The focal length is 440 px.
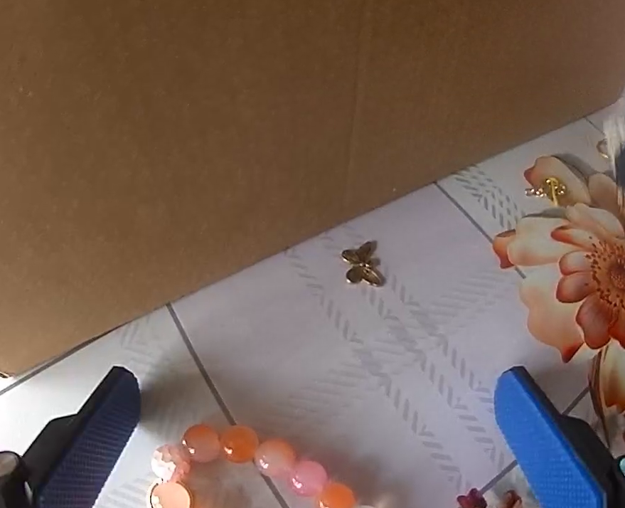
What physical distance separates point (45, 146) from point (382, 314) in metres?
0.097

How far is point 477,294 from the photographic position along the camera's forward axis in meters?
0.127

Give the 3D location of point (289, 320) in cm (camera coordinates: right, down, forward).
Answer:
(-0.7, 1.9, 12.4)

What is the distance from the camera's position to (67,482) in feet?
0.226

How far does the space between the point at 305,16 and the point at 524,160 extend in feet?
0.400

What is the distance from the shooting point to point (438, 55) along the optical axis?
9.4cm

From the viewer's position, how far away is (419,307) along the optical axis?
0.125 metres

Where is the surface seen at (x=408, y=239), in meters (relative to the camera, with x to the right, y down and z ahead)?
(0.031, -0.005, 0.138)

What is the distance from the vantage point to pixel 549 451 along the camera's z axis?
7.5 centimetres

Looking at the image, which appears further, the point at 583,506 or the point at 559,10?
the point at 559,10

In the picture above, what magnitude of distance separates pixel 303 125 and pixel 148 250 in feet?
0.155

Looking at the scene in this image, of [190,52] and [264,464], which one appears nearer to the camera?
[190,52]

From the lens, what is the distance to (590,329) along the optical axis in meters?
0.119

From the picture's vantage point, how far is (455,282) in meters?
0.130

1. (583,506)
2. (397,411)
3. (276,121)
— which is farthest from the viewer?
(397,411)

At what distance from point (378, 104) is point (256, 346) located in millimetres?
72

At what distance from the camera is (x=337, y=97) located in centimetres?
9.1

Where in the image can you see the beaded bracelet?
(269, 501)
